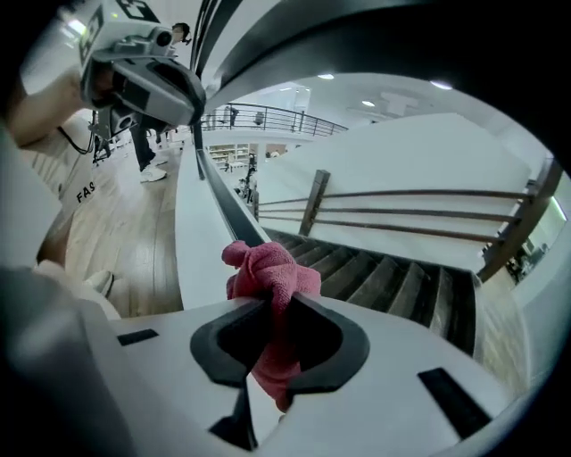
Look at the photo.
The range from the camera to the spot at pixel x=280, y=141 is 502 centimeters.
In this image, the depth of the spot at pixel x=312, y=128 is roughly 561 centimeters.
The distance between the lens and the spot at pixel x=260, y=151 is 503 centimeters.
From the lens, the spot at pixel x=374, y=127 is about 107 centimeters away.
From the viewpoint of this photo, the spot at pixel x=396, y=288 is 88 centimeters away.
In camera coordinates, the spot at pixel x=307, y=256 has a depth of 166 centimeters.
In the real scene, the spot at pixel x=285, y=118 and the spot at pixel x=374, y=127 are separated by 533 centimeters, point to point.
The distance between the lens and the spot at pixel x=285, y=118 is 491 centimeters.
